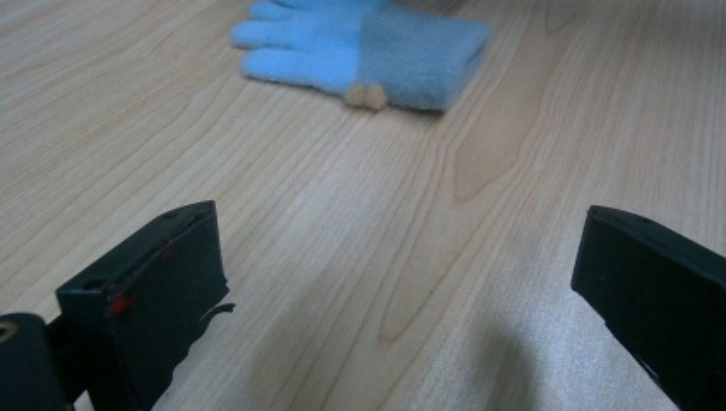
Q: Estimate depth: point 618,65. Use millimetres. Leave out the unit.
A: 184
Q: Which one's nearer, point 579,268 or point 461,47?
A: point 579,268
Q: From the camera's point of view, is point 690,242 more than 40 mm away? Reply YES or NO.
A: YES
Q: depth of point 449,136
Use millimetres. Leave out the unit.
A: 157
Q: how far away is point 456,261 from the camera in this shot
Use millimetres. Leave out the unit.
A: 124
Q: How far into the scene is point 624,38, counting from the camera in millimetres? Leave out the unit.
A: 197
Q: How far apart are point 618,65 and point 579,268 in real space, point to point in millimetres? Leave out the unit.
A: 148
